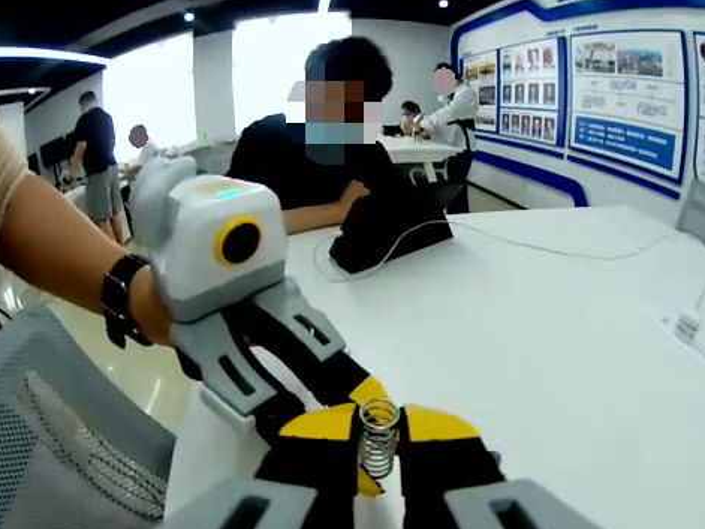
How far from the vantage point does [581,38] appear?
1538 millimetres

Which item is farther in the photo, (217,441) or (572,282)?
(572,282)

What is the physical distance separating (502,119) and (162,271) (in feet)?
12.492

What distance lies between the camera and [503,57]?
8.769 feet

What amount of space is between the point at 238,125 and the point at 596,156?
429.4 centimetres

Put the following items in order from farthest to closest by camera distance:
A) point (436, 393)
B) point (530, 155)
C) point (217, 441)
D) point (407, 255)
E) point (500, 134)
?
point (500, 134)
point (530, 155)
point (407, 255)
point (436, 393)
point (217, 441)

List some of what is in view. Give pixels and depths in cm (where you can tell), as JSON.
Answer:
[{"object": "spring", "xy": [376, 436], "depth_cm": 11.0}, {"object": "mesh chair", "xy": [47, 442]}]

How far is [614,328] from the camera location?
0.926 ft

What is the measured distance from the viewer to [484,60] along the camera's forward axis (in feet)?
10.059

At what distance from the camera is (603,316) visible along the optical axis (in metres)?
0.308

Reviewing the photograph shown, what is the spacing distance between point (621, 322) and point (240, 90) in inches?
185.21

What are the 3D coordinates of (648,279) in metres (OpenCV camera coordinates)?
(0.509, 0.030, 0.364)

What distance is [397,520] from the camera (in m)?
0.153

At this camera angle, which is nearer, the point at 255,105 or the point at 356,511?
the point at 356,511

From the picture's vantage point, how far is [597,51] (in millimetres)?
1438

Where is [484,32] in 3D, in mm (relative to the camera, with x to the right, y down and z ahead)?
(1557, -2888, 2861)

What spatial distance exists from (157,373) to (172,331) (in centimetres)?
155.7

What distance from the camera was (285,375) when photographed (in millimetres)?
286
